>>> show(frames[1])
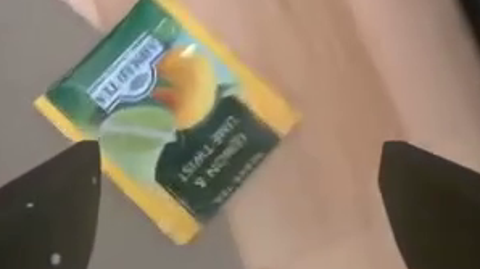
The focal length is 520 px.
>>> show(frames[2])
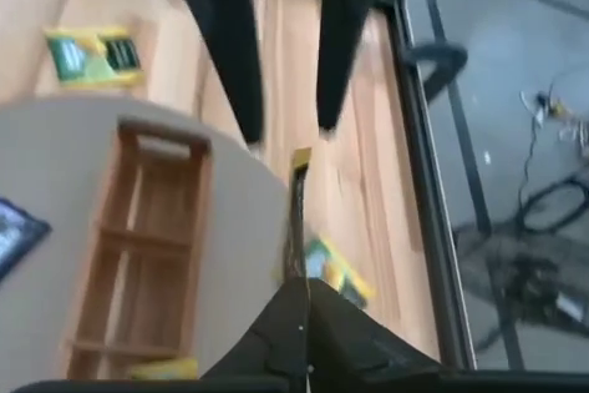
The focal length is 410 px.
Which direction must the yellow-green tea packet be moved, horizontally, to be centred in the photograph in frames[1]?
Right.
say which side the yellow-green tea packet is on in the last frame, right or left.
Left.
